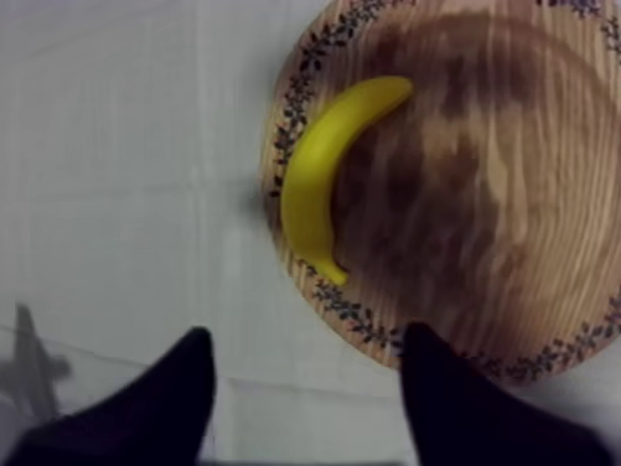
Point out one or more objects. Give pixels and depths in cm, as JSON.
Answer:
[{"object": "banana", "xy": [322, 174], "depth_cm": 31.6}, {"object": "board", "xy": [516, 186], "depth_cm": 30.5}]

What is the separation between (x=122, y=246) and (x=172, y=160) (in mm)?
101

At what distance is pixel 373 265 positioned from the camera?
34.8cm

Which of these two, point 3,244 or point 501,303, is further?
point 3,244

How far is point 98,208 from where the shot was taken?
1.423 feet

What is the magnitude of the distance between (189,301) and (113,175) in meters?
0.138

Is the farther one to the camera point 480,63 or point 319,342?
point 319,342

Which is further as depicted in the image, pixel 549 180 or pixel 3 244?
pixel 3 244

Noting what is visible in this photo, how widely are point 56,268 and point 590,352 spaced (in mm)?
509

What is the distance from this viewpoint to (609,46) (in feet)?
0.848

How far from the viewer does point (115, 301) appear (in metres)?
0.444

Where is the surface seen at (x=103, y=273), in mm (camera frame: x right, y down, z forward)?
(-205, 40, 444)

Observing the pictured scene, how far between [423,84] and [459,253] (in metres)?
0.120

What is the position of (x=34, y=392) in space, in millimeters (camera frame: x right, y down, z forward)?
(-362, 206, 528)

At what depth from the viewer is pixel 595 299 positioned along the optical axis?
0.955 feet

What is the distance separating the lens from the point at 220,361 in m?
0.411

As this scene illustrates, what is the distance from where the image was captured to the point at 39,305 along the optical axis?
0.492 metres

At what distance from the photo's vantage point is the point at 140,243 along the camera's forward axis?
1.381 ft
